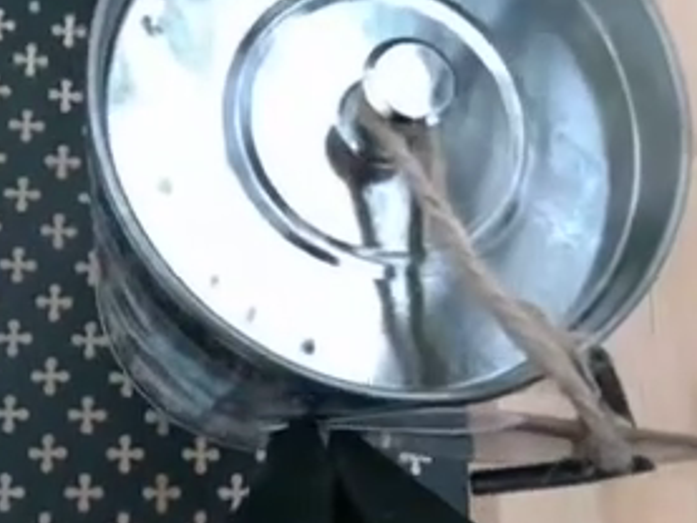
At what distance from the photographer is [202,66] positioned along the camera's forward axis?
10.4 centimetres

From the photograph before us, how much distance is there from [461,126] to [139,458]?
10.0cm

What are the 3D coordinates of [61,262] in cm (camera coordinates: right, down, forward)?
(-6.3, 0.0, 17.2)

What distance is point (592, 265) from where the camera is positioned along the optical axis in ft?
0.361

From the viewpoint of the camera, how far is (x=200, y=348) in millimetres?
104

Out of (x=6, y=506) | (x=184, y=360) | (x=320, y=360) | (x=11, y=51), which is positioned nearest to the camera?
(x=320, y=360)

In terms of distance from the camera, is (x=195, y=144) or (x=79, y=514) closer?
(x=195, y=144)

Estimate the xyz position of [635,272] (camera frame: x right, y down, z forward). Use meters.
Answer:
(0.036, 0.002, 0.108)

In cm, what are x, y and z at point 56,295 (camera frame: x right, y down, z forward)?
(-6.3, 0.7, 17.0)

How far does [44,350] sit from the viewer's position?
166mm

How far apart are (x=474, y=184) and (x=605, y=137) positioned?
2.1cm

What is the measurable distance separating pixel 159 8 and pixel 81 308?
86 millimetres

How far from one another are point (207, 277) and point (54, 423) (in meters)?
0.087

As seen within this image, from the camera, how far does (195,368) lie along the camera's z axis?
0.116 meters

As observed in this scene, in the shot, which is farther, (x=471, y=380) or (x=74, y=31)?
(x=74, y=31)

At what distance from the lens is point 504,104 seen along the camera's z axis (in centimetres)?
11.3

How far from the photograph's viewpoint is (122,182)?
0.096m

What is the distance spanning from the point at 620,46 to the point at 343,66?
38 mm

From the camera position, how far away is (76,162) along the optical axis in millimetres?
179

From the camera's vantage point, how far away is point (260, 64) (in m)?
0.106

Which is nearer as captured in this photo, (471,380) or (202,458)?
(471,380)

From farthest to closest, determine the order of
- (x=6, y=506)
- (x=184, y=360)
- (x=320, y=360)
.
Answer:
(x=6, y=506)
(x=184, y=360)
(x=320, y=360)
